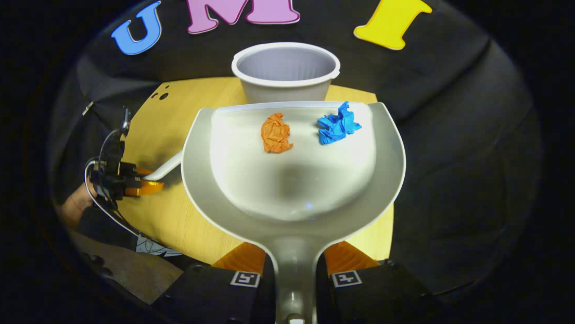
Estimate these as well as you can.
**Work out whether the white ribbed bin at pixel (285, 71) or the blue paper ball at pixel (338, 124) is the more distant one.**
white ribbed bin

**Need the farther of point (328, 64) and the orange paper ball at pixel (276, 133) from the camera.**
point (328, 64)

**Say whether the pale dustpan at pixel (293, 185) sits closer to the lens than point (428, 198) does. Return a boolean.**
true

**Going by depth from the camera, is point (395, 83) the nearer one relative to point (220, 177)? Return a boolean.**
false

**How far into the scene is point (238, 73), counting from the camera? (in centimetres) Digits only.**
25.4

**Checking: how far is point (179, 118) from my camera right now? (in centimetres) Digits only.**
51.4

